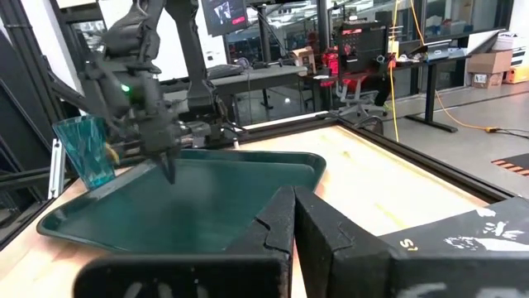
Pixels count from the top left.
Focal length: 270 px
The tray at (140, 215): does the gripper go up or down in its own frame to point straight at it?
down

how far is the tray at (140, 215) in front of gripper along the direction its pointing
300 millimetres

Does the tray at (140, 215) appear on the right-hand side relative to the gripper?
no

